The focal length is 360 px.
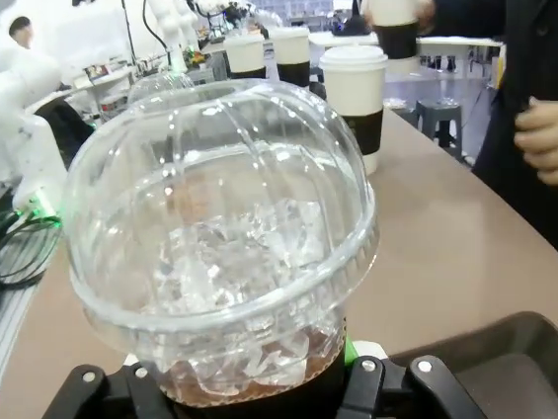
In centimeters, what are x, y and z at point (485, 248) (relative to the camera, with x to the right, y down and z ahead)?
(21.4, 4.1, 32.8)

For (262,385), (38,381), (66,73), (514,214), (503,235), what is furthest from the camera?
(66,73)

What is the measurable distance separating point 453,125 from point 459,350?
7.852ft

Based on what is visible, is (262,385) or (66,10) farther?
(66,10)

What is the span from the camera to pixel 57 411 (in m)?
0.071

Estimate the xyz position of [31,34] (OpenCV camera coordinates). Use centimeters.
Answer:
(-202.0, -140.5, 213.7)

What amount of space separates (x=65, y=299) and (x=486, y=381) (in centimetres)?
41.3

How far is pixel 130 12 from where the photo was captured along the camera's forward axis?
2163 millimetres

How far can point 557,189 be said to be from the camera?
354mm

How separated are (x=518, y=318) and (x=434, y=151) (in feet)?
1.171

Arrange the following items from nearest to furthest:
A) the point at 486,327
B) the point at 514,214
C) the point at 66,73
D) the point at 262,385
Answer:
1. the point at 262,385
2. the point at 486,327
3. the point at 514,214
4. the point at 66,73

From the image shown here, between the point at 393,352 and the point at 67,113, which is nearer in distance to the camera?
the point at 393,352

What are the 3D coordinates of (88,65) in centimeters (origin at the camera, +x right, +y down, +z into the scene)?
(-132.2, -98.4, 208.6)

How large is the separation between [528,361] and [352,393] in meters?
0.223

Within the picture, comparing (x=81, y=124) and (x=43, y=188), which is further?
(x=81, y=124)

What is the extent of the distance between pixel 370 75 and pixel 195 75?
199.1cm

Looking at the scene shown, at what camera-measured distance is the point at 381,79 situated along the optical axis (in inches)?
16.19

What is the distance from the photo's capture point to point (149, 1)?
6.571 ft

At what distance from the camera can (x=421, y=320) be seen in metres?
0.271

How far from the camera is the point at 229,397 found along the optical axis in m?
0.082

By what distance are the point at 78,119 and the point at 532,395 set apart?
319.8 centimetres

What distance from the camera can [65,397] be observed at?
0.076 meters

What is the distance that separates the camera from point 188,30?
2434 mm
